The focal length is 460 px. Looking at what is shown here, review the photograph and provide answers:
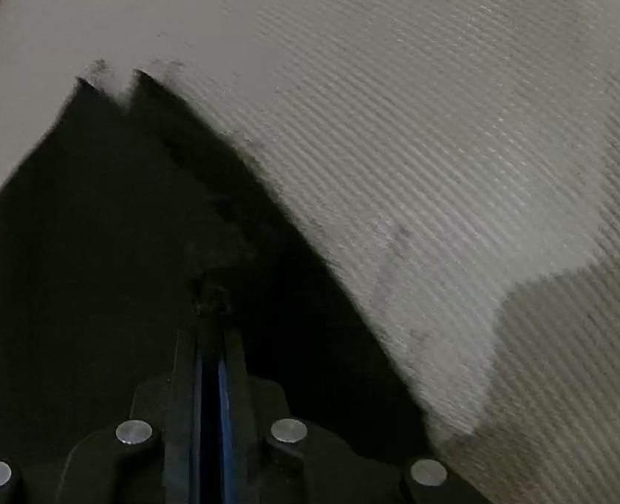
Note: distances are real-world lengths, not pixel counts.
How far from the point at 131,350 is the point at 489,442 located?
0.136 meters

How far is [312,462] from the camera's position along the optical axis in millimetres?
73

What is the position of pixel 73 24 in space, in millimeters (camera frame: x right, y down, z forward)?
(-155, -157, 252)

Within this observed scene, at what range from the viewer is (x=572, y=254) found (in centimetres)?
11.9

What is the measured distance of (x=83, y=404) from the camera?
0.577 ft

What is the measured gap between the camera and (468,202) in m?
0.135

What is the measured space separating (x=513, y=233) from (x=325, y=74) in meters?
0.091

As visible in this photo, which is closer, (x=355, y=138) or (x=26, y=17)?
(x=355, y=138)

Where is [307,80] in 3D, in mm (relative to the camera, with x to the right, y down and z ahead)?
(1, -66, 168)

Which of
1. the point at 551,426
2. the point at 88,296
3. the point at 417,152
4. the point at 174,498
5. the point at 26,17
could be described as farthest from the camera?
the point at 26,17

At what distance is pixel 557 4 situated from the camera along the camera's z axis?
12.8 centimetres

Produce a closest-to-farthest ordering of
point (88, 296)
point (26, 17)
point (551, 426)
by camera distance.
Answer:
point (551, 426) < point (88, 296) < point (26, 17)

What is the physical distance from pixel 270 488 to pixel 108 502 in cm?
2.7

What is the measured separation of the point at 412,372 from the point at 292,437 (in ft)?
0.205

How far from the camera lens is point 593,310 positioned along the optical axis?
113mm

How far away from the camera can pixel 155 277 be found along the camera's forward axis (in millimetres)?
168

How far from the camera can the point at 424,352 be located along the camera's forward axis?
0.434ft

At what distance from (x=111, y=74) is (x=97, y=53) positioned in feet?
0.097

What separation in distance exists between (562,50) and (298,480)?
146 millimetres

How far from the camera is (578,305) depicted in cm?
11.6

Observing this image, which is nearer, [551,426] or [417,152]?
[551,426]

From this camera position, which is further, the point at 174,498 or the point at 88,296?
the point at 88,296

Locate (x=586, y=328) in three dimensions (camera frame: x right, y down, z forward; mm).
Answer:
(81, 22, 113)
